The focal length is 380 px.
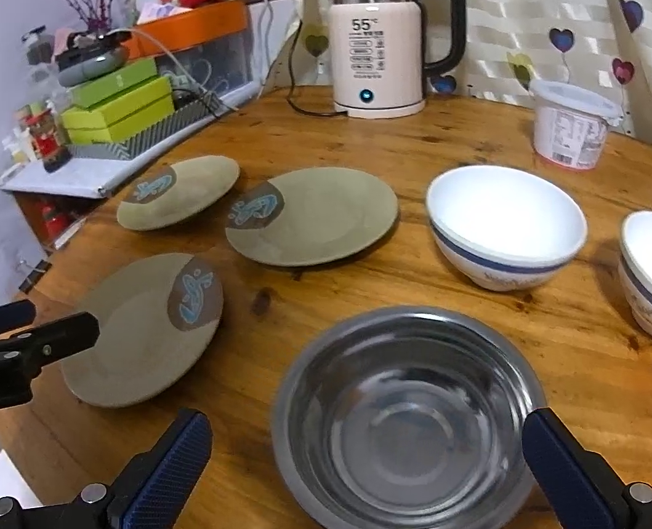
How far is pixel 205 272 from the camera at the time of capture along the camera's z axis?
0.291 meters

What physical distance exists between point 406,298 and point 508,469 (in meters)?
0.141

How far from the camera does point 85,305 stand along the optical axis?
0.286 metres

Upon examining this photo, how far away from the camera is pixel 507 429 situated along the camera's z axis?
159mm

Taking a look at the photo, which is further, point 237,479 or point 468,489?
point 237,479

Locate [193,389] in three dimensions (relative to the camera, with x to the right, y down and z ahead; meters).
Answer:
(-0.088, 0.079, 0.227)

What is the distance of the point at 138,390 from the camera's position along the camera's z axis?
0.716ft

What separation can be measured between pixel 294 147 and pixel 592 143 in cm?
37.0

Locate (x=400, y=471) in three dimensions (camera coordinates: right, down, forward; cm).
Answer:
(3.6, 10.5, 16.9)

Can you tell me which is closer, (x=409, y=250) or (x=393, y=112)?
(x=409, y=250)

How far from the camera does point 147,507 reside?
6.4 centimetres

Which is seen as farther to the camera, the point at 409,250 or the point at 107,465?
the point at 409,250

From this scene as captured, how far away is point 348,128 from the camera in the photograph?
0.506m

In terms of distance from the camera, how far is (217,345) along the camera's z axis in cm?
25.2

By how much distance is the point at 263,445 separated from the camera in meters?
0.193

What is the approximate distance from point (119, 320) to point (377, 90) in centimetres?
44.1

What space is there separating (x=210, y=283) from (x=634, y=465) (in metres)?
0.314

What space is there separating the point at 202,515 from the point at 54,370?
19.4cm

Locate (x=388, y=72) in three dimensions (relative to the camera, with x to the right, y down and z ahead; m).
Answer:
(0.081, -0.275, 0.482)

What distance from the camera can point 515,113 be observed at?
1.740 ft

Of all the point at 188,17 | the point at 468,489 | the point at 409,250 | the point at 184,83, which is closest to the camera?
the point at 468,489

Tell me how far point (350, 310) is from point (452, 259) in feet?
0.254

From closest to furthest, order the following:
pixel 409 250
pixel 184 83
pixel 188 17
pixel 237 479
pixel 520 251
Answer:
pixel 237 479
pixel 520 251
pixel 409 250
pixel 188 17
pixel 184 83
